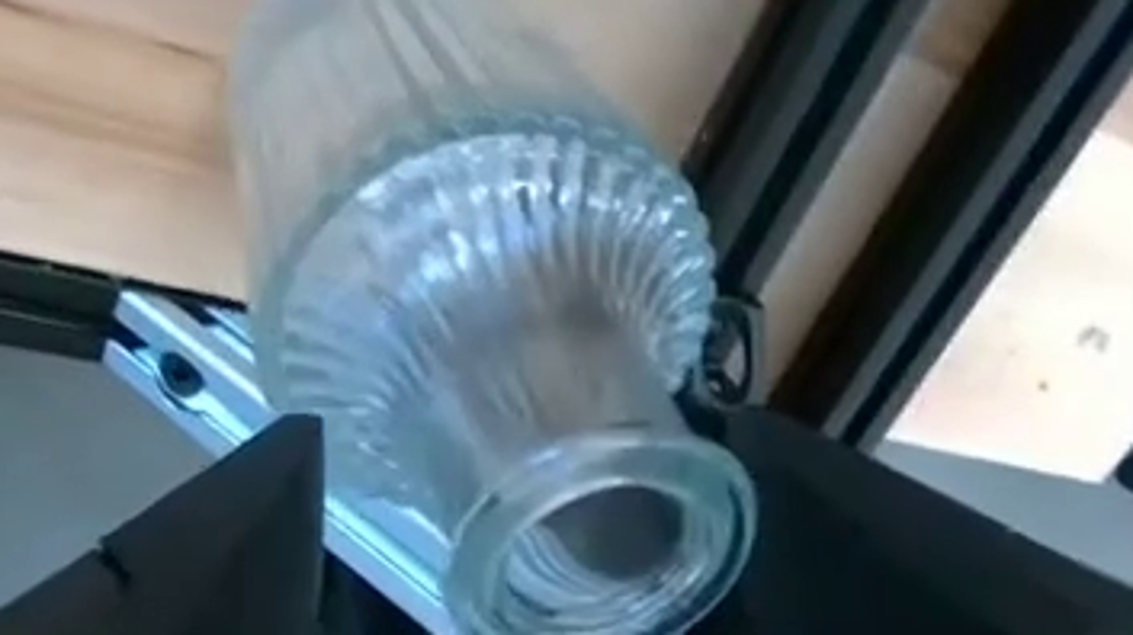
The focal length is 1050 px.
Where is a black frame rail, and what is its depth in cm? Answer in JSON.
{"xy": [990, 81], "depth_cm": 22.2}
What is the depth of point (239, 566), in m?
0.073
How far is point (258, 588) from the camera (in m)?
0.078
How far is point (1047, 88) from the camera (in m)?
0.213
